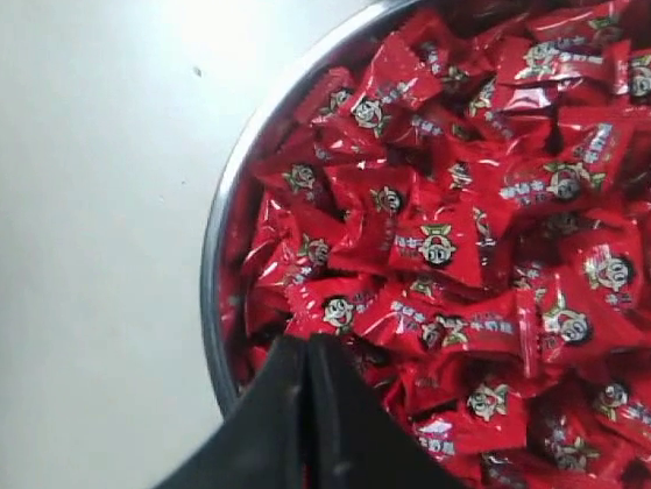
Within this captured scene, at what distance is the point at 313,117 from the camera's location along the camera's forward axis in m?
0.241

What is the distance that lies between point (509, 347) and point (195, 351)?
0.488 ft

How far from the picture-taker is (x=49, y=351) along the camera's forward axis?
30.2 cm

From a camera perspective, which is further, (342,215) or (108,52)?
(108,52)

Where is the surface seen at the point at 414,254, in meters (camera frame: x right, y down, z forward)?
(0.033, 0.004, 0.214)

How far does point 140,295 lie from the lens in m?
0.289

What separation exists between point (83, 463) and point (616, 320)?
249mm

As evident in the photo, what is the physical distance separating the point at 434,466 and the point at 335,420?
1.6 centimetres

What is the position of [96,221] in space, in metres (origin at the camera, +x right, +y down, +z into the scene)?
(-0.122, -0.012, 0.304)

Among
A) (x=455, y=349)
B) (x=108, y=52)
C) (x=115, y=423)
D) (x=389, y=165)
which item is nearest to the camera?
(x=455, y=349)

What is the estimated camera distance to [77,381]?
0.965 ft

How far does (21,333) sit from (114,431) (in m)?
0.079

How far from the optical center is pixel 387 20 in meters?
0.226

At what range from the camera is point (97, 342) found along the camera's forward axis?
293 mm

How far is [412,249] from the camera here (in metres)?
0.213

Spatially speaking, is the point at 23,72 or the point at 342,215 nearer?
the point at 342,215

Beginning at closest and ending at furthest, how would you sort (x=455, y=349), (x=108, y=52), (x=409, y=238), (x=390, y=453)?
1. (x=390, y=453)
2. (x=455, y=349)
3. (x=409, y=238)
4. (x=108, y=52)

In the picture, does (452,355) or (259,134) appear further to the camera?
(259,134)

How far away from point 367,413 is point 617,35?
0.601 feet

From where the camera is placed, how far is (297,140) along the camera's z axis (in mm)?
243

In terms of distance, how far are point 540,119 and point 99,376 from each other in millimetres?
236

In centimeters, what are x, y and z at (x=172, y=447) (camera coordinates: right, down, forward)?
(-7.2, 9.5, 27.3)

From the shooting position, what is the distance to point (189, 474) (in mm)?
69
